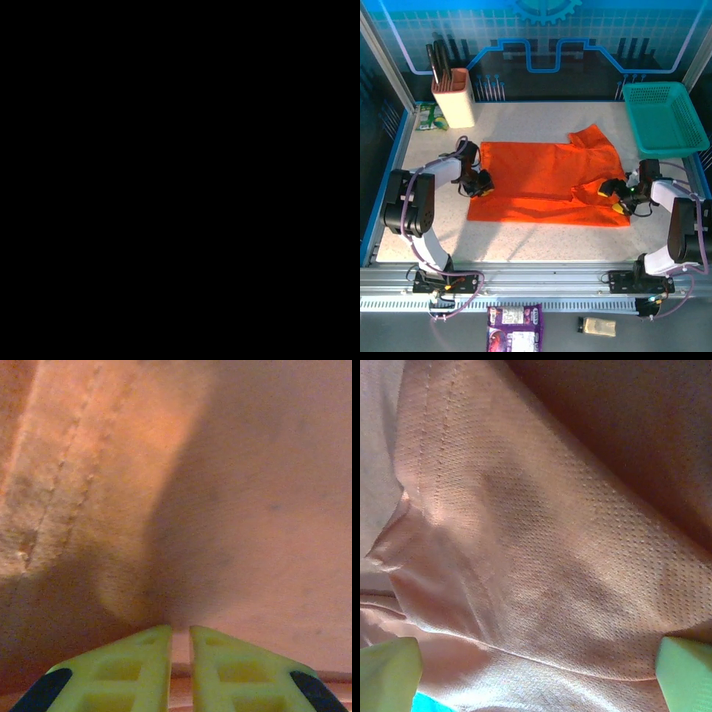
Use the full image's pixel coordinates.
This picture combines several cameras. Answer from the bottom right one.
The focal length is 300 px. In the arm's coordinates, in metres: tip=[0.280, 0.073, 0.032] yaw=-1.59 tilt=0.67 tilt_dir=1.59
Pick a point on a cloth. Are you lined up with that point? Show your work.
Cloth: at (558, 546)
Where the gripper would land if lowered vertically: (570, 621)
Error right in the picture ~ -0.008 m
Error up in the picture ~ 0.027 m
Picture right, in the arm's axes = (cos(yaw), sin(yaw)) = (cos(-1.59), sin(-1.59)) = (-0.019, -1.000)
Picture up, in the arm's axes = (-sin(yaw), cos(yaw)) = (1.000, -0.019)
Move = error right * picture right + error up * picture up = -0.008 * (-0.019, -1.000) + 0.027 * (1.000, -0.019) = (0.027, 0.007) m
Target = tip + move = (0.280, 0.073) + (0.027, 0.007) = (0.307, 0.080) m
Distance to move = sqrt(0.027**2 + 0.007**2) = 0.028 m
Lined up (within 0.02 m)? 0.028 >= 0.02, so no
